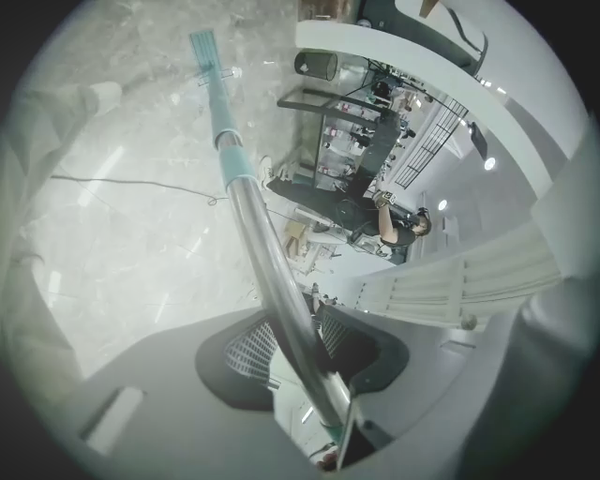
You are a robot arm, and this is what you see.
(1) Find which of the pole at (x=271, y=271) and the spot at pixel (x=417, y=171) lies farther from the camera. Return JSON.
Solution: {"result": "spot at pixel (x=417, y=171)"}
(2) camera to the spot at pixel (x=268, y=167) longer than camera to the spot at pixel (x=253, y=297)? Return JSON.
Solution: {"result": false}
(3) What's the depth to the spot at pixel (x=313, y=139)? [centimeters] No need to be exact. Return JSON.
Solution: {"result_cm": 145}
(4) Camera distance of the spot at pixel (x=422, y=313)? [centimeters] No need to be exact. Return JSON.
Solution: {"result_cm": 191}
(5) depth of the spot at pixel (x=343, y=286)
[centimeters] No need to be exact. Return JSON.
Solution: {"result_cm": 490}
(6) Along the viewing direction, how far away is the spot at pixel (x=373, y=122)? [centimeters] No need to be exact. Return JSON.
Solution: {"result_cm": 68}
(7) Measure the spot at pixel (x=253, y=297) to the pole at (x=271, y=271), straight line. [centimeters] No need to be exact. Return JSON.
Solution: {"result_cm": 294}
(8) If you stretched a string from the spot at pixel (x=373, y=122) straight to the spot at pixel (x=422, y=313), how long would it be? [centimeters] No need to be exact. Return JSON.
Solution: {"result_cm": 299}
